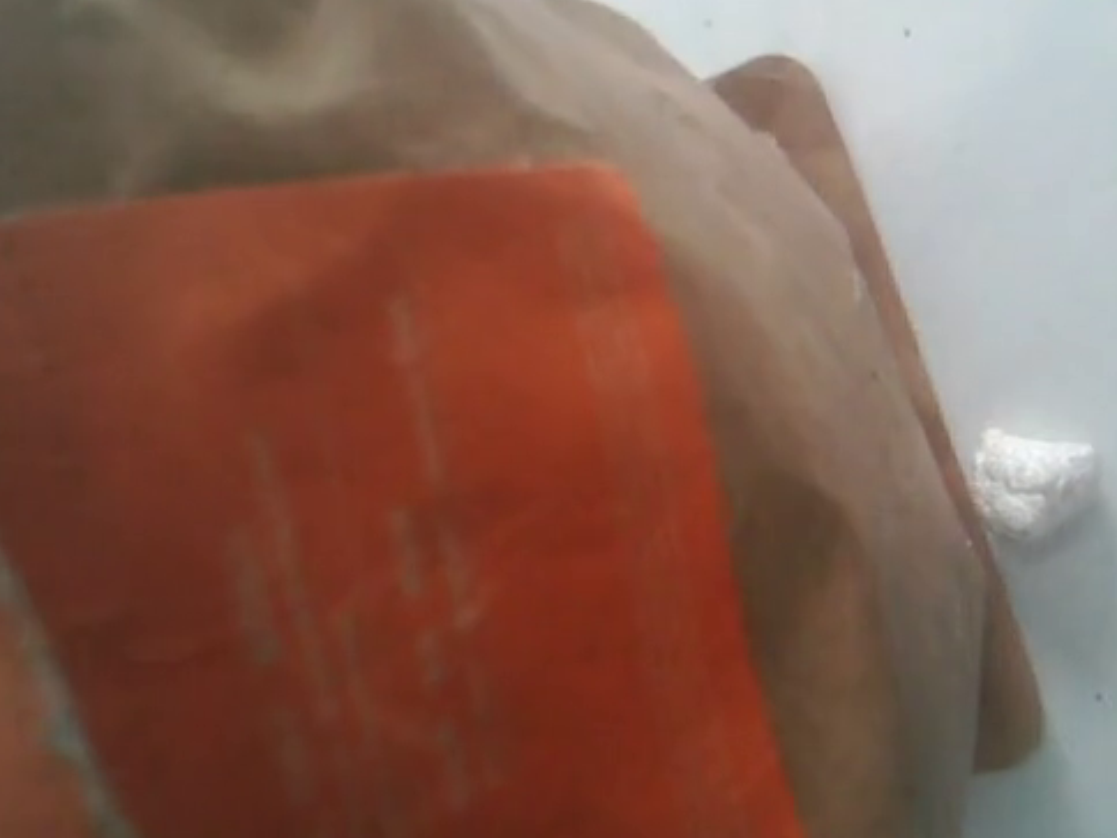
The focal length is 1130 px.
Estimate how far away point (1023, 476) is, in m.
0.179
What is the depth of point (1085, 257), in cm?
17.5
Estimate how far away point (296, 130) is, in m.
0.067
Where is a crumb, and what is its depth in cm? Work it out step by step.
Pixel: (1032, 481)
Opposite edges: (973, 478), (1093, 500)
Apparent size = √((1093 - 973)² + (500 - 478)²) = 122 px
True size ≈ 1.8 cm
Depth = focal length · true size / apparent size = 1130 · 1.8 / 122 = 16.7 cm
